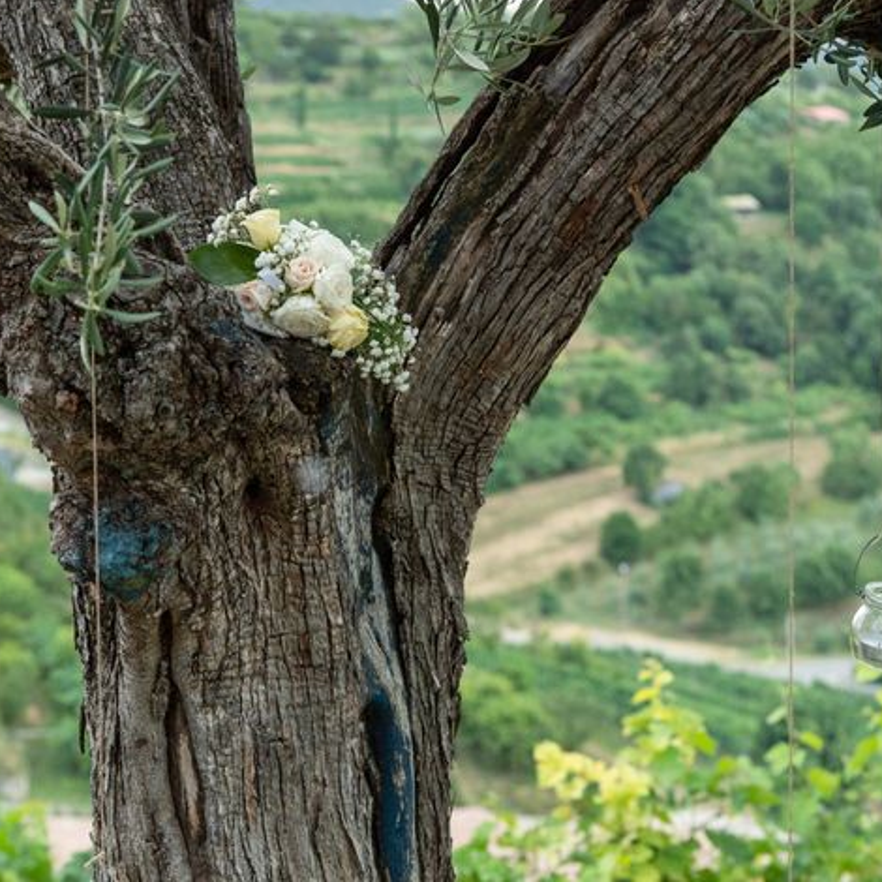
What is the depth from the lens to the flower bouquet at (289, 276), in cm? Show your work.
Edges: (190, 252), (409, 385)
Actual size across the line of sight ≈ 21.7 cm
Size in pixels = √((409 - 190)² + (385 - 252)²) = 256 px
Focal length ≈ 3750 px
Depth = focal length · actual size / size in pixels = 3750 · 21.7 / 256 = 317.9 cm
